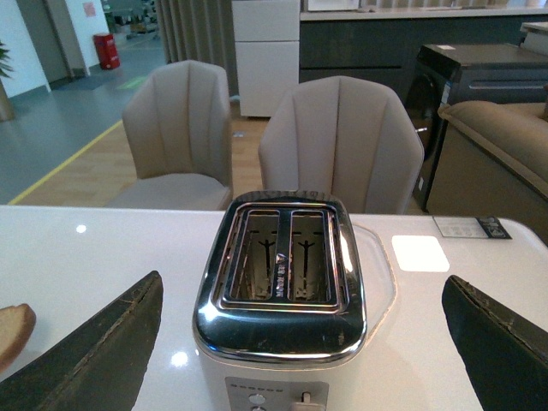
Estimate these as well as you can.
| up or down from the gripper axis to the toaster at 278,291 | down |
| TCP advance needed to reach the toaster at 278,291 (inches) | 6 |
